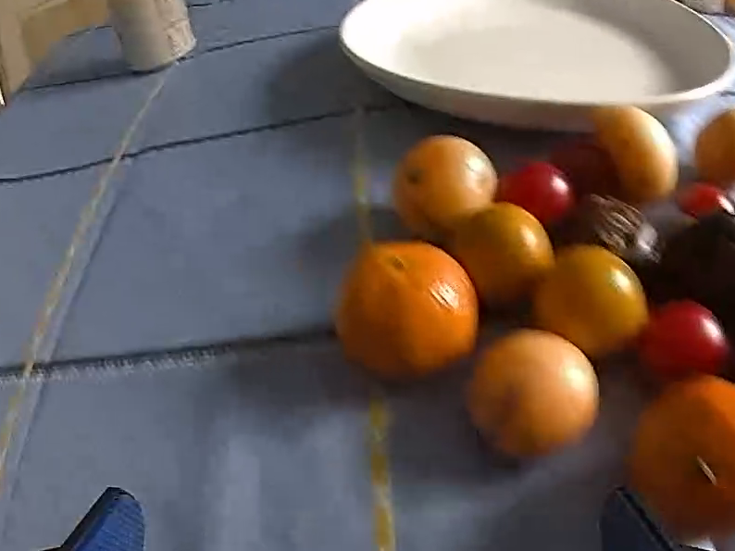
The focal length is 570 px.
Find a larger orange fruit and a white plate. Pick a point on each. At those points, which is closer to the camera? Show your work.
Larger orange fruit: pixel (409, 307), depth ≈ 17.7 cm
White plate: pixel (538, 48), depth ≈ 35.4 cm
Comparison: 17.7 < 35.4
Closer: larger orange fruit
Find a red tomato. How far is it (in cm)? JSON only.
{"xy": [682, 341], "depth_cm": 16.7}
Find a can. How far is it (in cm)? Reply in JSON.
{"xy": [147, 6], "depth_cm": 38.3}
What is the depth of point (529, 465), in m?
0.174
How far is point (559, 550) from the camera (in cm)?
15.5
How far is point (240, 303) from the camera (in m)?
0.236
